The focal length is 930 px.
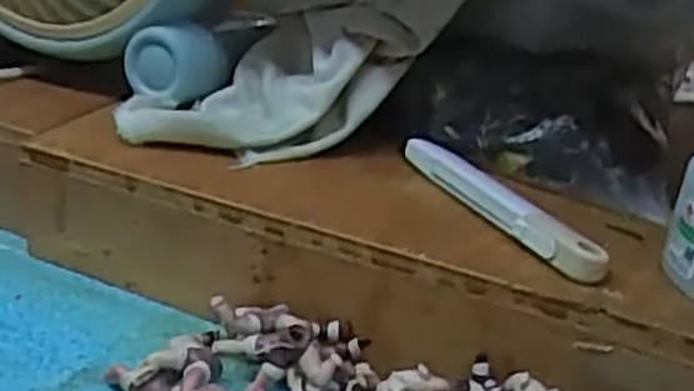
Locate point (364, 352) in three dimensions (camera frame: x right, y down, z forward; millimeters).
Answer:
(7, 63, 370)

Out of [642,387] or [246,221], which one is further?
[246,221]

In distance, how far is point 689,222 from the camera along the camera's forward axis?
323mm

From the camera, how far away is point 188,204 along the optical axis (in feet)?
1.309

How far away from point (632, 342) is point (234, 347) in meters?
0.148

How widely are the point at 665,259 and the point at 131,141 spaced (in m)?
0.247

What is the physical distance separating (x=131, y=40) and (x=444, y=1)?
6.28 inches

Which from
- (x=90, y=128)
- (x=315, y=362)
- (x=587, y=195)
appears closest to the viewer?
(x=315, y=362)

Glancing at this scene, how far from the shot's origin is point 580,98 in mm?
406

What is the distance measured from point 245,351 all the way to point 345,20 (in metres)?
0.163

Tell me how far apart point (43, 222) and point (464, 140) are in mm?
214

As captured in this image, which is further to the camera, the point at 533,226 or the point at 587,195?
the point at 587,195

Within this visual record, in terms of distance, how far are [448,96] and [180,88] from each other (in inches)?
5.41

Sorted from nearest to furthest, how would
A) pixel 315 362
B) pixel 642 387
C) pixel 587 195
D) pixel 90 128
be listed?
pixel 642 387 < pixel 315 362 < pixel 587 195 < pixel 90 128

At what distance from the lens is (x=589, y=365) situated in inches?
12.92

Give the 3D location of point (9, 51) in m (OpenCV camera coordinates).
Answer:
(-0.199, -0.085, 0.536)

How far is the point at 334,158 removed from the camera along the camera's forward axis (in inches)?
16.93

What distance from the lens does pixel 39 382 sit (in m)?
0.369

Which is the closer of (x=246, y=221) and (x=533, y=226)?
(x=533, y=226)

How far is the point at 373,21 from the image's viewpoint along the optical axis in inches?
16.51

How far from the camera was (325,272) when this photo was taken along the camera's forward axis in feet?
1.223

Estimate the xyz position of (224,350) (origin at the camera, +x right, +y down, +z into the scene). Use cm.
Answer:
(-4.8, 6.1, 36.4)

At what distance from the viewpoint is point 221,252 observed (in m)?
0.398
